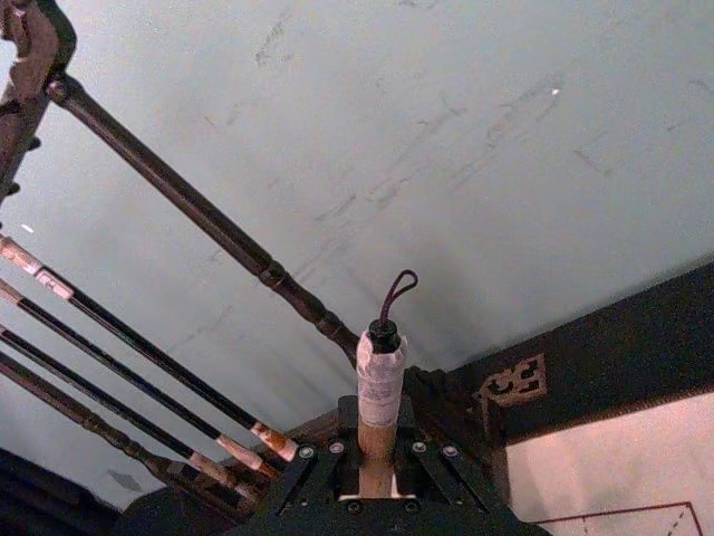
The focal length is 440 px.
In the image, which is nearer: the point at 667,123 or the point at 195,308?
the point at 667,123

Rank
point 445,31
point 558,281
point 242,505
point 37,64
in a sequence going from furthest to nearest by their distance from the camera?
1. point 242,505
2. point 558,281
3. point 445,31
4. point 37,64

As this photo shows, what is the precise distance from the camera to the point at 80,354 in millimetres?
544

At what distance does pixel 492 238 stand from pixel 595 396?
12.2 centimetres

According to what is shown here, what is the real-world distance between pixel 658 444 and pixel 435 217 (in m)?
0.186

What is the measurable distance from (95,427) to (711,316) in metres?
0.444

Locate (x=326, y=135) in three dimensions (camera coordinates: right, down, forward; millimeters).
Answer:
(-19, -88, 293)

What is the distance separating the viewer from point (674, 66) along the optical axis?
8.98 inches

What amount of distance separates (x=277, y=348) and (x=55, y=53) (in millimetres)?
325

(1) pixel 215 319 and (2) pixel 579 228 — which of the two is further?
(1) pixel 215 319

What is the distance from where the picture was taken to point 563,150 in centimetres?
26.6

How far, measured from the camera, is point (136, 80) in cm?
29.6

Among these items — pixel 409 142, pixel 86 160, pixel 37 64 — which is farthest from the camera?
pixel 86 160

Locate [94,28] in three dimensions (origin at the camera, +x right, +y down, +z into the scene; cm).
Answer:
(-16.8, -15.5, 28.1)

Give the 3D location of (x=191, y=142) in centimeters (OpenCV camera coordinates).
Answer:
(-11.8, -9.2, 31.8)

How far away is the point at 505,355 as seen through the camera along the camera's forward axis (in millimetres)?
362

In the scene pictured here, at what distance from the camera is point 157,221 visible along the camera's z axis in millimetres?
376

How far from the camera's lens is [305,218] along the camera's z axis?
1.112 feet

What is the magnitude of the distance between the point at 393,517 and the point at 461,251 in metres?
0.244

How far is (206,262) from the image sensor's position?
0.394 metres

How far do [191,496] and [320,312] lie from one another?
262mm

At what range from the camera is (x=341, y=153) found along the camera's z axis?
299 mm
